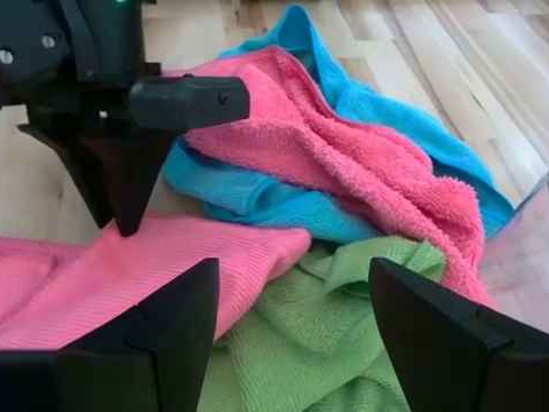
Operator: Point to a blue towel. (Use 'None' if it's out of view.)
Robot: x=360, y=109
Operator: Depth-wise, the spot at pixel x=173, y=373 or the spot at pixel x=235, y=332: which comes first?
Robot: the spot at pixel x=173, y=373
